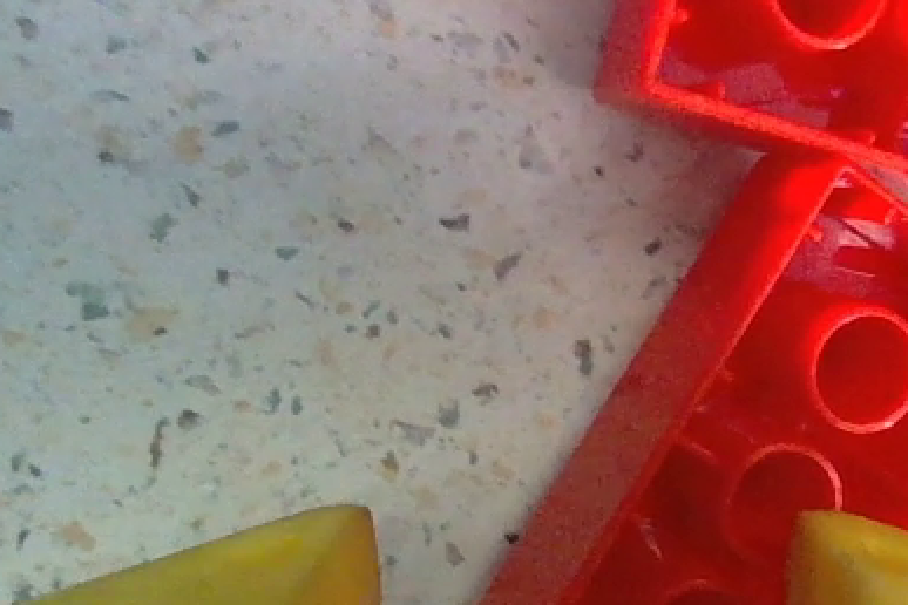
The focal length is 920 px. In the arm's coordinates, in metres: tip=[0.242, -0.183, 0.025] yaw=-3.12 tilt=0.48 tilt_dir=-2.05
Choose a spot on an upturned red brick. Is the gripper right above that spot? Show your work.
Upturned red brick: at (777, 460)
Where the gripper would land: (577, 559)
Gap right in the image ≈ 0.019 m
Gap up in the image ≈ 0.012 m
Image right, in the arm's axes = (cos(yaw), sin(yaw)) = (cos(-3.12), sin(-3.12)) = (-1.000, -0.022)
Image up, in the arm's axes = (-sin(yaw), cos(yaw)) = (0.022, -1.000)
Move = gap right · image right + gap up · image up = 0.019 · (-1.000, -0.022) + 0.012 · (0.022, -1.000) = (-0.019, -0.012) m
Target = tip + move = (0.242, -0.183) + (-0.019, -0.012) = (0.223, -0.195) m
Length of the move = √((-0.019)² + (-0.012)²) = 0.022 m
Lined up (within 0.02 m)? 0.022 ≥ 0.02, so no
